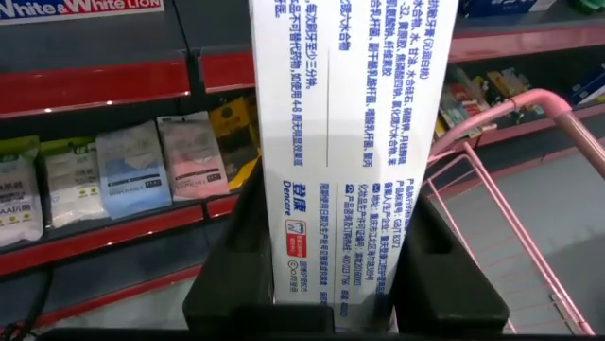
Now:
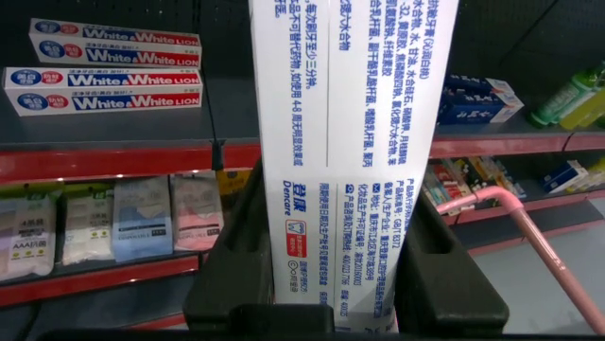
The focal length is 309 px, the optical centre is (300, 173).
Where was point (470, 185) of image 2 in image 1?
[490, 103]
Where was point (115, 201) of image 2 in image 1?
[99, 154]
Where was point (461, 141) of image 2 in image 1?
[498, 36]
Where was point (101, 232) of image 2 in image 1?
[90, 189]
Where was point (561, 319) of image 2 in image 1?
[580, 234]
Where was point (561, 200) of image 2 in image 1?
[592, 110]
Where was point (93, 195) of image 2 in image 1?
[73, 151]
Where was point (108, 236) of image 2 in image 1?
[98, 193]
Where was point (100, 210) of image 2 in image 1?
[84, 166]
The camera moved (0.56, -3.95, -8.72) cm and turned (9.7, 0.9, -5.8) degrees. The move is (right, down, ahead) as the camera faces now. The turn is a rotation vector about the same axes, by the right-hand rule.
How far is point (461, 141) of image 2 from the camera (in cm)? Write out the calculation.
Same point in image 1: (498, 36)
Lens distortion: small
Corrected for the turn = (498, 36) rotated by (-9.7, -0.9, 5.8) degrees = (491, 114)
Shift in x = 491 - 461 = 30 px
Pixels from centre = 491 - 300 = 191 px
Depth = (focal length × move right - pixels from centre × move ahead) / shift = (309 × 0.56 - 191 × (-8.72)) / 30 = (173.04 - (-1665.52)) / 30 = 1838.56 / 30 = 61.3 cm
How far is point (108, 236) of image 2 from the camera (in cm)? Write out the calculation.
Same point in image 1: (98, 193)
Lens distortion: small
Corrected for the turn = (98, 193) rotated by (-9.7, -0.9, 5.8) degrees = (83, 225)
Shift in x = 83 - 108 = -25 px
Pixels from centre = 83 - 300 = -217 px
Depth = (focal length × move right - pixels from centre × move ahead) / shift = (309 × 0.56 - (-217) × (-8.72)) / (-25) = (173.04 - 1892.24) / (-25) = -1719.2 / (-25) = 68.8 cm
